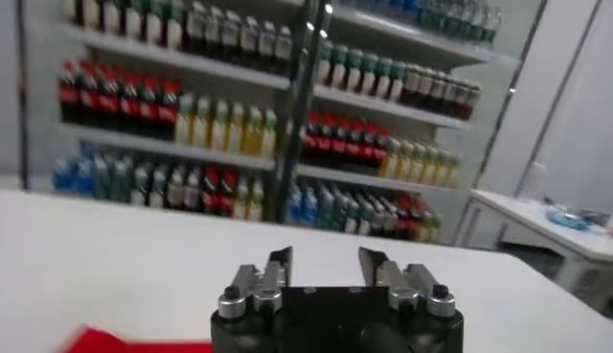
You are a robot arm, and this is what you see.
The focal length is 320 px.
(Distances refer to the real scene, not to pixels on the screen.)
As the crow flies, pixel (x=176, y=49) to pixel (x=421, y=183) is 1.29 m.
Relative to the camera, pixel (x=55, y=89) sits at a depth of 1.20 m.
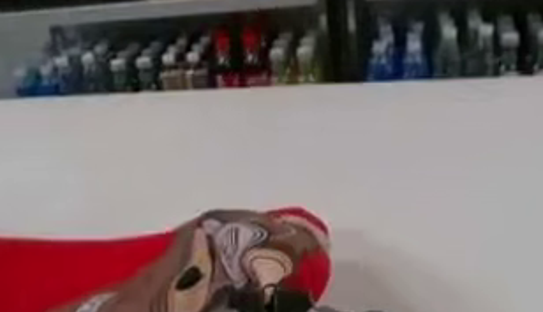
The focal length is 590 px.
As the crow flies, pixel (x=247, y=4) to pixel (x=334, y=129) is 0.91 m.
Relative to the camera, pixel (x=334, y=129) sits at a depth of 0.57 m.
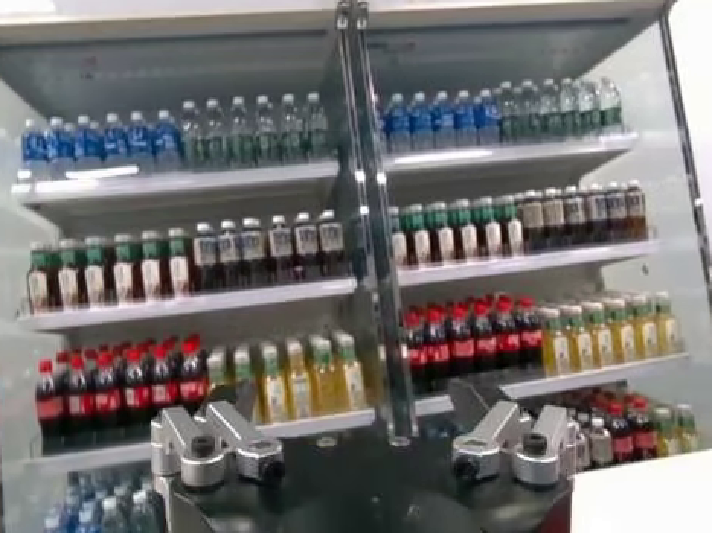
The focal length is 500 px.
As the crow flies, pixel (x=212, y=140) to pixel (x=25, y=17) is 0.54 m.
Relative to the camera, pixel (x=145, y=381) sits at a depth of 1.27 m.
